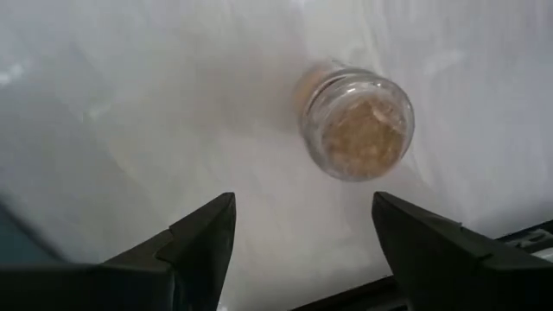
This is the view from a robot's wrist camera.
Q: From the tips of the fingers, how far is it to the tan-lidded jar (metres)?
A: 0.04 metres
